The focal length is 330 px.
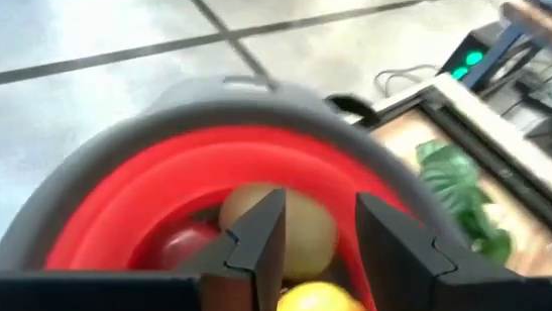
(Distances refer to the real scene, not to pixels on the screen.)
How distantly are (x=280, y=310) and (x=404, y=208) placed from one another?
89 mm

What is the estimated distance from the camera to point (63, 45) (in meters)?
1.645

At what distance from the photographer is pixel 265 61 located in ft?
6.517

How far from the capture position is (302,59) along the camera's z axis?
6.897 feet

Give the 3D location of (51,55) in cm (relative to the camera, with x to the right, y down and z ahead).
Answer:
(-106.2, -47.7, 158.9)

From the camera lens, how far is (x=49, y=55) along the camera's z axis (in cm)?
158.5

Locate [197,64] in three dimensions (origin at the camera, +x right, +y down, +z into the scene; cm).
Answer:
(-42.8, -50.0, 180.8)

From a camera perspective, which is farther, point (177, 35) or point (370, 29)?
point (370, 29)

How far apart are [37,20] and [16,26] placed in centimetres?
10.3

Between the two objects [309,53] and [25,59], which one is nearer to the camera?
[25,59]

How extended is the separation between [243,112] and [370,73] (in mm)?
2198

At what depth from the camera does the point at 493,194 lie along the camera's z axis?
0.511 m

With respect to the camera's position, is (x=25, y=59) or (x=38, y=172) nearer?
(x=38, y=172)

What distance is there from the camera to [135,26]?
6.148 ft

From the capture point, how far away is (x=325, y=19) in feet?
8.162

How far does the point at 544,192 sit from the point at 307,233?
0.562m

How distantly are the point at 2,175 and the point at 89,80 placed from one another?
0.563m

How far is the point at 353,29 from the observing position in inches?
99.03

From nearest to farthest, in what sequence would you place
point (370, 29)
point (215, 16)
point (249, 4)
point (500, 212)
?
point (500, 212), point (215, 16), point (249, 4), point (370, 29)

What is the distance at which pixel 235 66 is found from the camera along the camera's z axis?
6.192 ft

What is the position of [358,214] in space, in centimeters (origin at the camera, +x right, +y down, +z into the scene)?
(2.6, 1.8, 10.0)

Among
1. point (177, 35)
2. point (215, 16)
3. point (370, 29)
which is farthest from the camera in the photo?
point (370, 29)

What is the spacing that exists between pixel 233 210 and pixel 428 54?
2.855m
